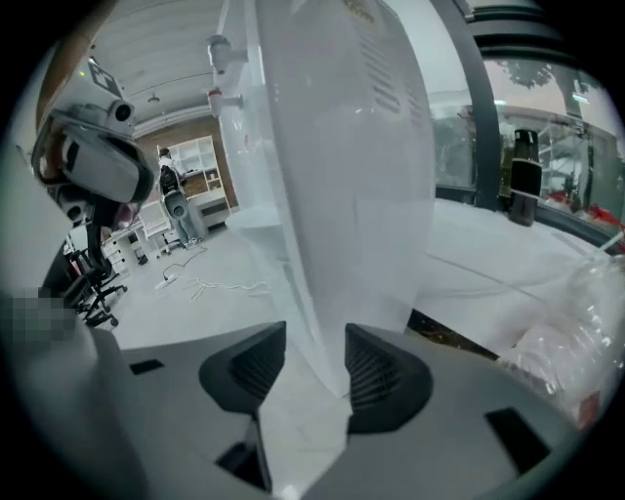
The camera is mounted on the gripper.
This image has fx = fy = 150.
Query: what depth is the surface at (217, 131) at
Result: 7.1 feet
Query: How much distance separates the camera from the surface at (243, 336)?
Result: 0.2 feet
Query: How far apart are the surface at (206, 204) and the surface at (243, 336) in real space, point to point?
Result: 11.0 feet
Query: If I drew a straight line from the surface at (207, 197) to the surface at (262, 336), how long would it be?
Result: 10.5 feet
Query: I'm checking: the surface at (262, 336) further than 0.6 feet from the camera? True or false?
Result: false
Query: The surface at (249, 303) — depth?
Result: 2.3 feet
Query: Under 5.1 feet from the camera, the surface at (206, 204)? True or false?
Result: false
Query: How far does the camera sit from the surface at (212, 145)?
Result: 7.0 feet
